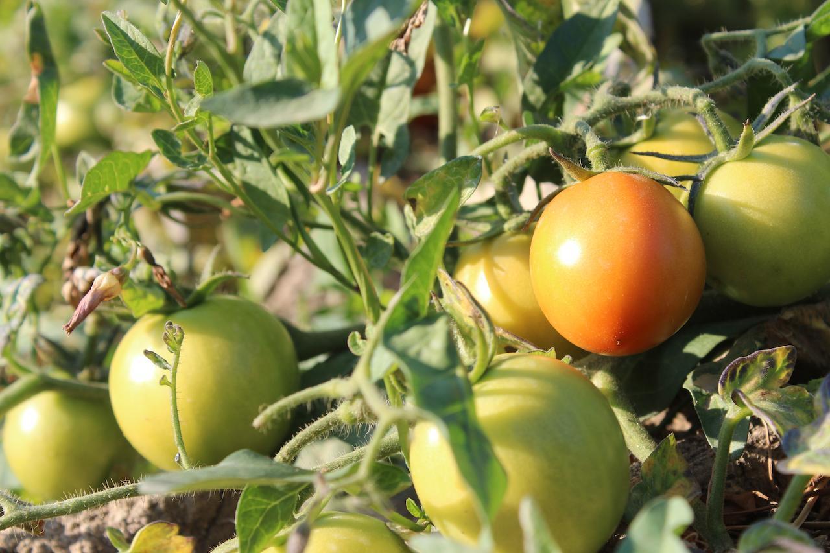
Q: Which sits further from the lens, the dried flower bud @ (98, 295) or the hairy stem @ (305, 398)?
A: Probably the dried flower bud.
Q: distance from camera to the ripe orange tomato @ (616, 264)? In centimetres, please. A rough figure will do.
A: 37 cm from the camera.
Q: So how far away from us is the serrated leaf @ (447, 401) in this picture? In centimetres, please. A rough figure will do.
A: Maybe 31 cm.
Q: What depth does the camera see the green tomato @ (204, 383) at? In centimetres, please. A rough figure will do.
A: Looks like 43 cm.
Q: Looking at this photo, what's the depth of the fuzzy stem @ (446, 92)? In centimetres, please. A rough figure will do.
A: 52 cm, roughly.
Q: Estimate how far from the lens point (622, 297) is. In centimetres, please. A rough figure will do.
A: Roughly 37 cm from the viewpoint.
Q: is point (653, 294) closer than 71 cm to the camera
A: Yes
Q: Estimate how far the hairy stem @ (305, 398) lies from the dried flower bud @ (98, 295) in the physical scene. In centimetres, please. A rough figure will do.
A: About 11 cm.
